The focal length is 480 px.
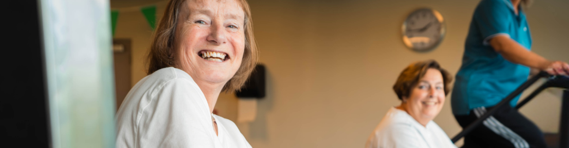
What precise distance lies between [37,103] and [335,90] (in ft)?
16.3

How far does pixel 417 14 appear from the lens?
15.8ft

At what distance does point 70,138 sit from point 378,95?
16.0 ft

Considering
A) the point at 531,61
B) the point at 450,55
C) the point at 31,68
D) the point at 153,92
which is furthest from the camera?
the point at 450,55

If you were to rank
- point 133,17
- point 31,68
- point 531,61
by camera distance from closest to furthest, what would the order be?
point 31,68, point 531,61, point 133,17

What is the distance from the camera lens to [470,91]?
7.43 feet

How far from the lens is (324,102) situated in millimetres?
5295

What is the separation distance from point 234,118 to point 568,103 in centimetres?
475

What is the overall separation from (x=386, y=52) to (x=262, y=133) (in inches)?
67.4

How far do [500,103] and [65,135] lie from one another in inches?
81.8

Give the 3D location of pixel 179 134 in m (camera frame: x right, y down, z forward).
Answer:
(-0.14, 0.08, 0.63)

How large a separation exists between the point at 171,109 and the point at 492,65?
1.95 metres

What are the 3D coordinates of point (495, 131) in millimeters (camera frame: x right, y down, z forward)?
(985, 266, 2234)

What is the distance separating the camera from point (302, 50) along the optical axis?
5347mm

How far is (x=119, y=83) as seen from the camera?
594cm

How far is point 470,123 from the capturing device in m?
2.32

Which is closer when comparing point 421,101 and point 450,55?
point 421,101

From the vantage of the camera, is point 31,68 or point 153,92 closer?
point 31,68

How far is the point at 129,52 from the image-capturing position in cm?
576

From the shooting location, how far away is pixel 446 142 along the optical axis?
2176 millimetres

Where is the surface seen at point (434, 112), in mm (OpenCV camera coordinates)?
(667, 171, 2132)

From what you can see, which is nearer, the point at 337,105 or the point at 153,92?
the point at 153,92

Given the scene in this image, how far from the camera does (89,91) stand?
33cm
